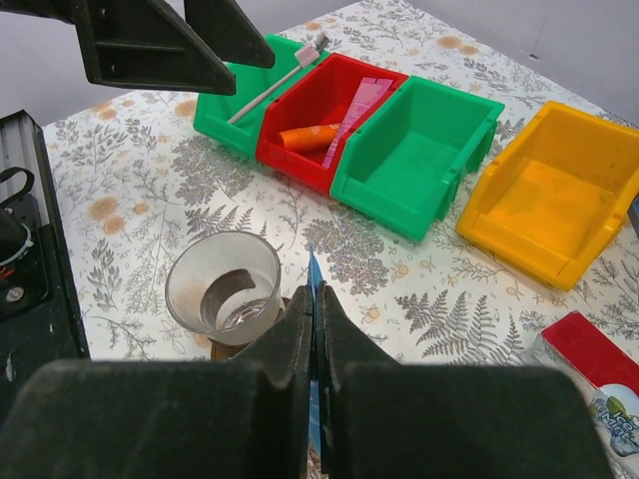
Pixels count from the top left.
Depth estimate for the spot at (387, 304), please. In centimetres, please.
39.7
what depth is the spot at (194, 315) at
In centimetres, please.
29.1
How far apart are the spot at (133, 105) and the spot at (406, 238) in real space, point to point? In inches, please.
20.5
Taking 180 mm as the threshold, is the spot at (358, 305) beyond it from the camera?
Yes.
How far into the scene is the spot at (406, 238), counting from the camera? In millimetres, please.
441
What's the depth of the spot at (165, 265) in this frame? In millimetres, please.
455
